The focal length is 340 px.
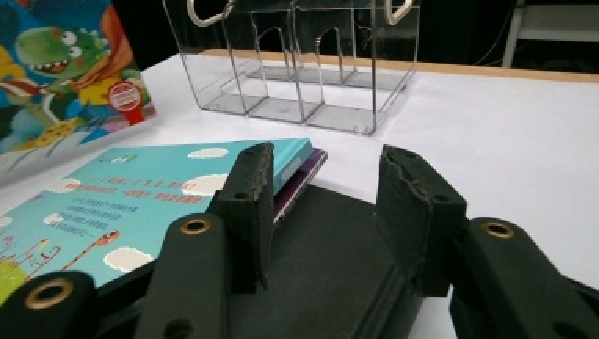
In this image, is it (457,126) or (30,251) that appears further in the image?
(457,126)

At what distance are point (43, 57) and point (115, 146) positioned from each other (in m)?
0.111

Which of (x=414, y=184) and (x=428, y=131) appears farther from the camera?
(x=428, y=131)

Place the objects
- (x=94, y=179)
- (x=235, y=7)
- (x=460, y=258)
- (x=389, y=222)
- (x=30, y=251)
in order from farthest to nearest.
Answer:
(x=235, y=7)
(x=94, y=179)
(x=30, y=251)
(x=389, y=222)
(x=460, y=258)

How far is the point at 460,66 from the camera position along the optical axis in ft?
1.475

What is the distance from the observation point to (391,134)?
12.88 inches

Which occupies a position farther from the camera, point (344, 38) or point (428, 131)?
point (344, 38)

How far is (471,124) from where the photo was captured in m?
0.320

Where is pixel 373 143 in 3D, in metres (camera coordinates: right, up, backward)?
(0.070, 0.024, -0.320)

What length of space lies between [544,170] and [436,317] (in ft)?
0.518

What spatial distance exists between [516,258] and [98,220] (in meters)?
0.234

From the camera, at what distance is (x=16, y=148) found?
0.345 meters

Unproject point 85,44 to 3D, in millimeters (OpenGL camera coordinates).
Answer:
(-223, 130, -349)

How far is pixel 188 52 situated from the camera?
0.399 m

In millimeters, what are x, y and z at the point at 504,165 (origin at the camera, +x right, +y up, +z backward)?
(162, 3, -269)

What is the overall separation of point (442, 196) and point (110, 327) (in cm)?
7.1

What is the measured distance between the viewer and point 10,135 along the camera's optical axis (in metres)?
0.338

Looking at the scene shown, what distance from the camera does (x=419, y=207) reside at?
0.077 m

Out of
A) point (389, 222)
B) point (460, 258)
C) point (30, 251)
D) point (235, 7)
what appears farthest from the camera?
point (235, 7)

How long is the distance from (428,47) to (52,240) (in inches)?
66.33

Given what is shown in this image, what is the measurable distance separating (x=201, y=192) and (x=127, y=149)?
179mm

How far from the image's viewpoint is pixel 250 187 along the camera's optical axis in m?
0.079

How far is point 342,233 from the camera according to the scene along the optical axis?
0.190m
